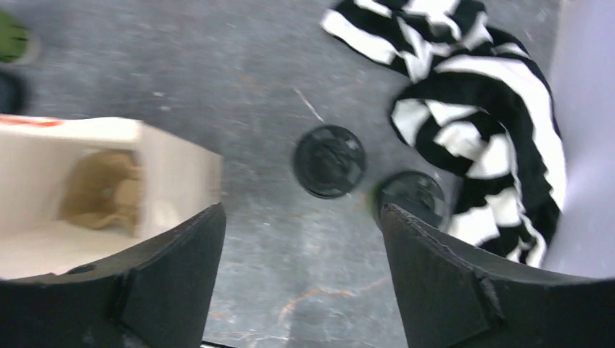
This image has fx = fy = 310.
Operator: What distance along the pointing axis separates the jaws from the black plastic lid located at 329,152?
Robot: 172 mm
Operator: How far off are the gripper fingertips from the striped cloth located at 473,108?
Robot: 381 mm
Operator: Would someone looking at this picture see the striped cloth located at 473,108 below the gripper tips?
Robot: no
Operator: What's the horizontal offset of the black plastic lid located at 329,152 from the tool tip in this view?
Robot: right 29 mm
